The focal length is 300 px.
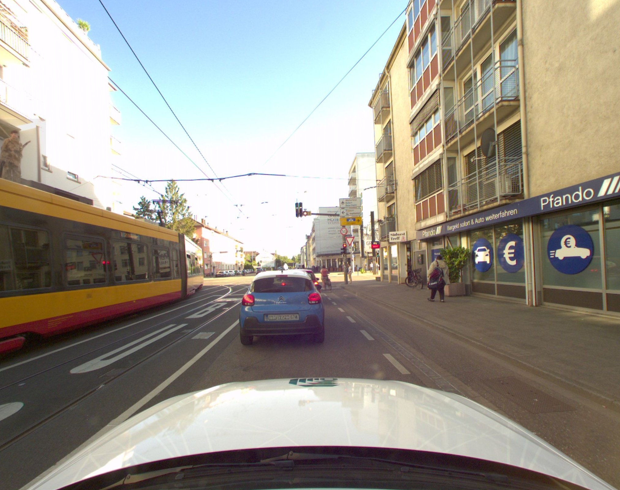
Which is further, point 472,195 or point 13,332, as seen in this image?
point 472,195

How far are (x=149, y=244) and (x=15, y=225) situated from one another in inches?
207

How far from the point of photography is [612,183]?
18.9ft

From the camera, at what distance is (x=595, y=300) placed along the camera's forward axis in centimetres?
661

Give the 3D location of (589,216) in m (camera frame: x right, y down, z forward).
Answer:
(8.80, -0.87, 9.47)

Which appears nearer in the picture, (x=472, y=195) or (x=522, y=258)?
(x=522, y=258)

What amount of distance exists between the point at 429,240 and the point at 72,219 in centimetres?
1385

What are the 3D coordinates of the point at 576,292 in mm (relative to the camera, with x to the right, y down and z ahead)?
(6339, 1126, 7015)

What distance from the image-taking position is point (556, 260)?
7607 millimetres

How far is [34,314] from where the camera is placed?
5.68 meters

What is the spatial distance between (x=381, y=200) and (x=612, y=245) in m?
15.0

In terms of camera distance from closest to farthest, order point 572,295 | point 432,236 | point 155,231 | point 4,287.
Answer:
1. point 4,287
2. point 572,295
3. point 155,231
4. point 432,236

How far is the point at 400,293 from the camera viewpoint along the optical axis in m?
13.3

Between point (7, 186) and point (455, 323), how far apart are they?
9.30 metres

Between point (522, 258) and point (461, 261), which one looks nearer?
point (522, 258)

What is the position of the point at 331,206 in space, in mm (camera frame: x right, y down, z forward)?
(5458, -9270, 75112)

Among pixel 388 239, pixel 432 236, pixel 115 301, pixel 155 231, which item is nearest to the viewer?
pixel 115 301

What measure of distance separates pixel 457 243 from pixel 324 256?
6182cm

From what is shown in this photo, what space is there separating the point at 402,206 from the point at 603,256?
12.1 meters

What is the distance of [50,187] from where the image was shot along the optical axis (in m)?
6.98

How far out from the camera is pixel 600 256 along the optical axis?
21.1ft

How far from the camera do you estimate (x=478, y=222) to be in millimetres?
9898

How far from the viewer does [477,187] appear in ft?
38.0
